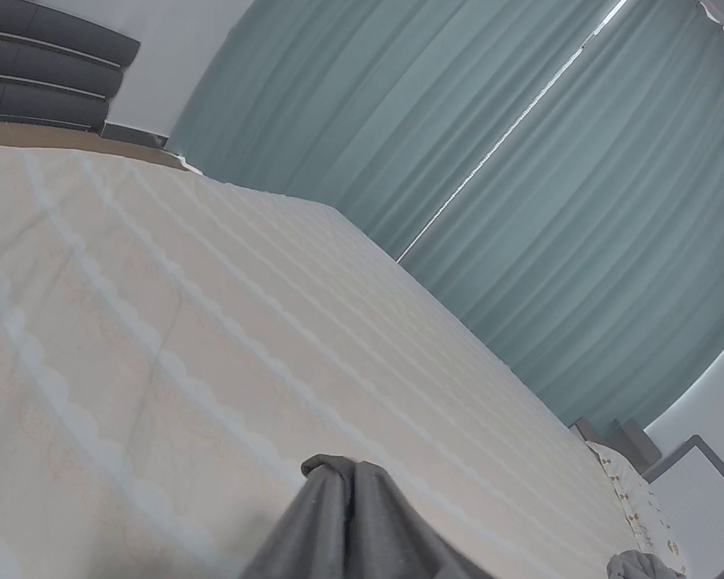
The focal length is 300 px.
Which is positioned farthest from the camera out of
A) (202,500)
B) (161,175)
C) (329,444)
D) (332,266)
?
(332,266)

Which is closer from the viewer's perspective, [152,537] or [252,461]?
[152,537]

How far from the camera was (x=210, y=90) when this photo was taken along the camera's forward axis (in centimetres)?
151.2

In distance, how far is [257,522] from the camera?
0.436ft

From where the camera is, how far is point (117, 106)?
122.1 cm

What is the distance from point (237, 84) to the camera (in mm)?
1463

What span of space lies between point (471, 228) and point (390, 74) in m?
0.829

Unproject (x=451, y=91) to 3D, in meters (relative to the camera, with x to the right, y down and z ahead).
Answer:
(0.413, -0.912, 1.213)

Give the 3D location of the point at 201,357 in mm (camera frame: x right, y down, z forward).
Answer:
(-121, 50, 203)

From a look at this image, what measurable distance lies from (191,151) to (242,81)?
531 millimetres

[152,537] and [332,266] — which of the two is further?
[332,266]

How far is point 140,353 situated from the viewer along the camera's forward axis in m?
0.167

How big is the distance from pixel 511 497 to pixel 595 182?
1399mm

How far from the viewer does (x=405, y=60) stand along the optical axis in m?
1.232

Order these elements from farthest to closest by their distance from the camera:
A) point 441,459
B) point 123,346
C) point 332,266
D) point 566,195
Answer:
point 566,195 → point 332,266 → point 441,459 → point 123,346

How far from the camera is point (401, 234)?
139.4cm

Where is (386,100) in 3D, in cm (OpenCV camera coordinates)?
(11.9, -89.7, 129.5)

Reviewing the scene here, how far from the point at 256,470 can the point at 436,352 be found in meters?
0.491

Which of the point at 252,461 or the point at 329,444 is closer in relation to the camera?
the point at 252,461

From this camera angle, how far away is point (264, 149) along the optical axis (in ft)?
4.901

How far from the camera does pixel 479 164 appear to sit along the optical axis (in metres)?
1.248

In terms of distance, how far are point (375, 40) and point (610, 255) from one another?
1.513 meters

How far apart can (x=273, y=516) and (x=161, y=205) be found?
368 mm
